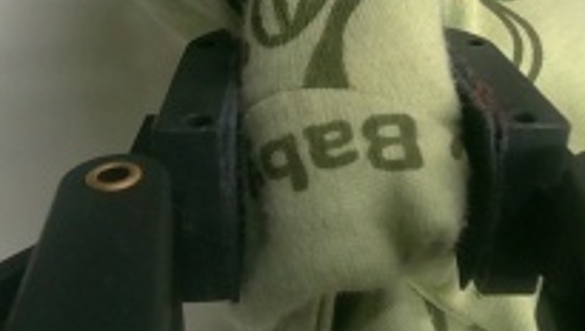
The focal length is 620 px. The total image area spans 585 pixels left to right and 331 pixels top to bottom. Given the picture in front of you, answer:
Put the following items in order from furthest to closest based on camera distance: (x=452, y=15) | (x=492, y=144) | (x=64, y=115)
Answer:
(x=64, y=115), (x=452, y=15), (x=492, y=144)

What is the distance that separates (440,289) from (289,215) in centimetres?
2.8

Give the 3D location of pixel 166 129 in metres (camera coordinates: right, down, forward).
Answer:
(-0.016, -0.005, 0.081)

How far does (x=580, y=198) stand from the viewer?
0.075 metres

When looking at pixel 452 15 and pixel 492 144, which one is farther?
pixel 452 15

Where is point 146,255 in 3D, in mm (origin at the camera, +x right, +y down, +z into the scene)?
(-15, 9, 65)

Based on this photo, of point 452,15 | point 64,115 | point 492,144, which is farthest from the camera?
point 64,115

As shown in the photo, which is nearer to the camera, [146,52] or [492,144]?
[492,144]

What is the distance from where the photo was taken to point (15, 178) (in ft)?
0.560

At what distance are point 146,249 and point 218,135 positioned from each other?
20mm

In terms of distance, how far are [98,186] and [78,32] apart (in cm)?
12.7

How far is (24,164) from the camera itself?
172 mm

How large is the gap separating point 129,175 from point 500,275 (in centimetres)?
5.3

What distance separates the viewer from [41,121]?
0.177 m

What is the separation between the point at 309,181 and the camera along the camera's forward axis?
0.085 meters

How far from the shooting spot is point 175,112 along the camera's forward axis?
0.085 metres

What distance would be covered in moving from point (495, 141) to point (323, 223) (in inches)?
1.00

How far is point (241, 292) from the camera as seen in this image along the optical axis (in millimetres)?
92

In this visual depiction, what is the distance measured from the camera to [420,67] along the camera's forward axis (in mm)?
86

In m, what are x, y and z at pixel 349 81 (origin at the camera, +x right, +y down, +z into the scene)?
(0.008, -0.012, 0.085)

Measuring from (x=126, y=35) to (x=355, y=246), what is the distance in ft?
0.449

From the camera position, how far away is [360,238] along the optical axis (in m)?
0.086

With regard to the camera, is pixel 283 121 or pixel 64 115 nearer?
pixel 283 121
